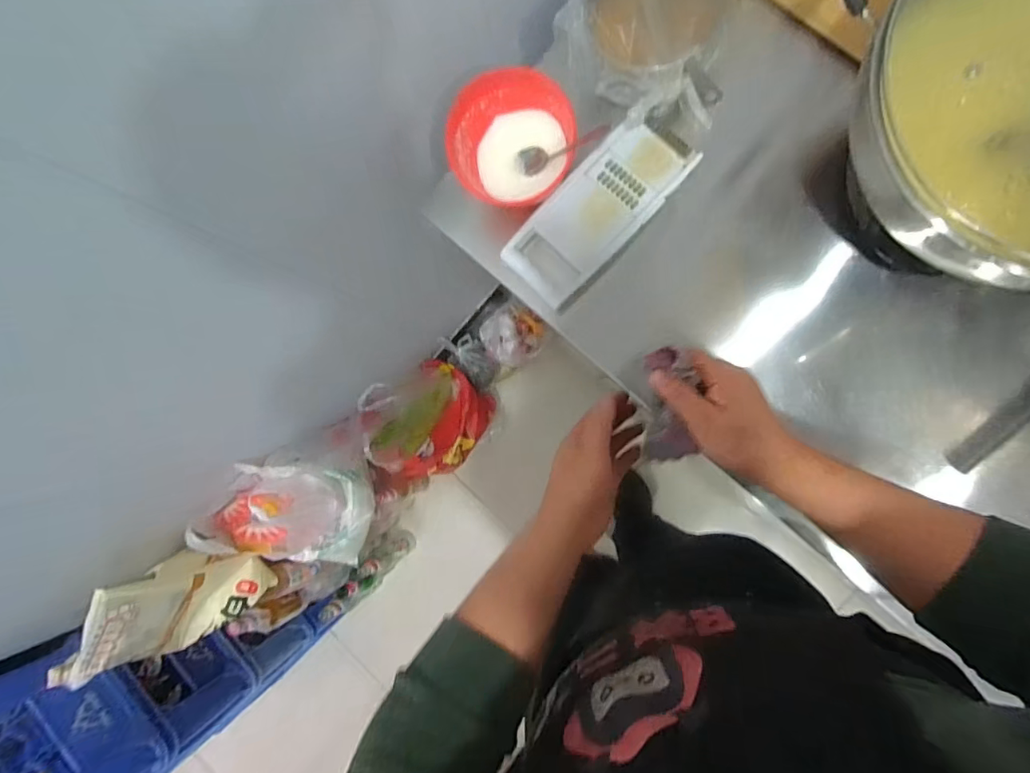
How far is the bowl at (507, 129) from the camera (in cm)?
59.9
